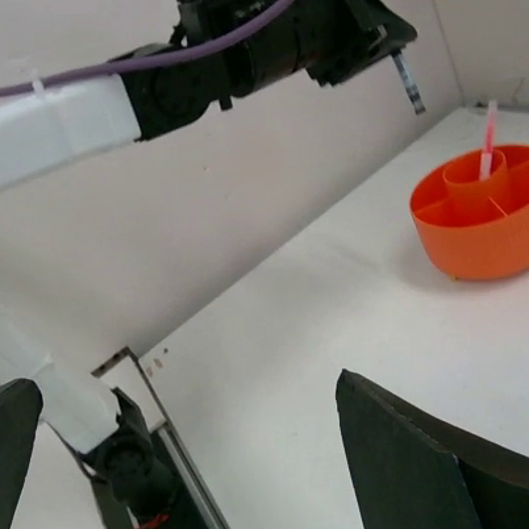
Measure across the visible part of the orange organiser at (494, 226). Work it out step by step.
Real span ≈ 14.3 cm
Edges: (476, 150), (502, 277)
Span in pixels = √((502 - 476)² + (277 - 150)²) = 130 px
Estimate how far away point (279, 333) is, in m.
0.715
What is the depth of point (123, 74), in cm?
37.2
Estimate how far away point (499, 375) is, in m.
0.503
